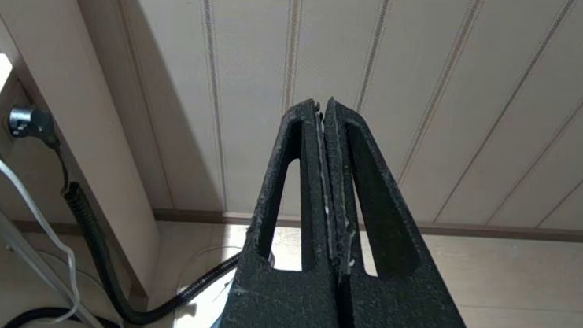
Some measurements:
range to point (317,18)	72 centimeters
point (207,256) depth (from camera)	122 centimeters
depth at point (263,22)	73 centimeters
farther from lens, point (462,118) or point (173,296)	point (173,296)
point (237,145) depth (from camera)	100 centimeters
